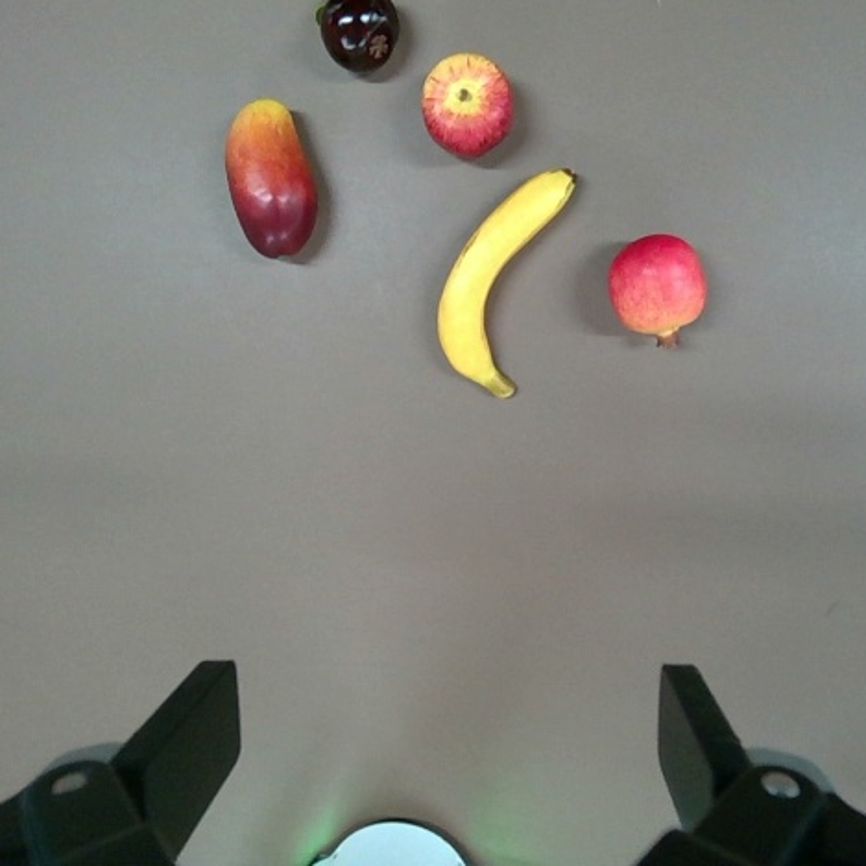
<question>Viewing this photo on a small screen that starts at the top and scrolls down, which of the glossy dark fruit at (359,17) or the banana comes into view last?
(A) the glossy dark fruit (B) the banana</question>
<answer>B</answer>
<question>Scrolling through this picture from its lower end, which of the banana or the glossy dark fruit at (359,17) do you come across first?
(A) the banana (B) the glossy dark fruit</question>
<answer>A</answer>
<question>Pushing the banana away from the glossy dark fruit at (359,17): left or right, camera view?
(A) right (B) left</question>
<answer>A</answer>
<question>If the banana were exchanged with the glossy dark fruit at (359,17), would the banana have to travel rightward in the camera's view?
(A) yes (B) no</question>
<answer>B</answer>
